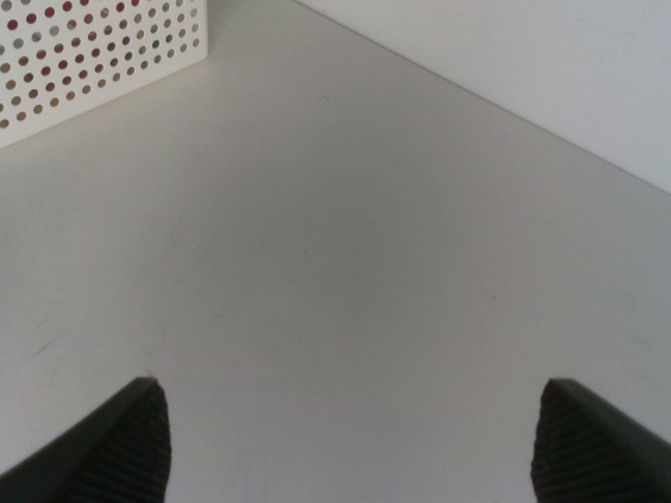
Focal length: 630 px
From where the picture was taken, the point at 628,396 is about 43.3 cm away.
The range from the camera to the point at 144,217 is 51.9 cm.
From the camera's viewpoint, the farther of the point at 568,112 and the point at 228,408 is the point at 568,112.
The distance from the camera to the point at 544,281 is 49.9 cm.
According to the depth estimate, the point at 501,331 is 46.4 cm from the camera.
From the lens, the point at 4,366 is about 41.5 cm away.
